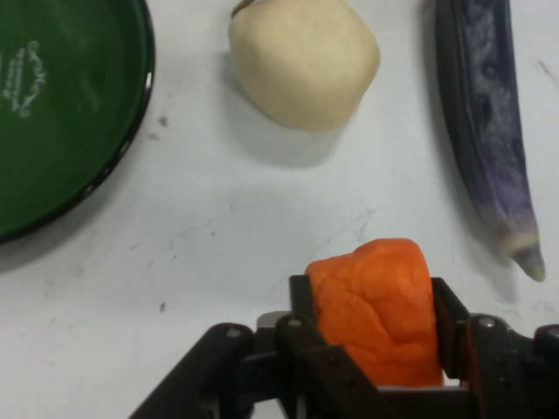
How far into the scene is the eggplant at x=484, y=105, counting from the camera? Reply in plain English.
Depth: 305 mm.

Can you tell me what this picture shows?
A black gripper has its jaws around an orange block above a pale, marked surface, with a green dish, a cream-colored rounded object and a purple eggplant nearby.

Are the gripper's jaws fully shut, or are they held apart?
They are held apart, with an orange object between them.

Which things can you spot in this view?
There is a green round dish, a pale rounded object, a dark purple eggplant, an orange block and a black gripper.

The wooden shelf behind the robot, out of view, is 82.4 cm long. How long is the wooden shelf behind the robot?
82.4 cm

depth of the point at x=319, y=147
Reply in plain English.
333 mm.

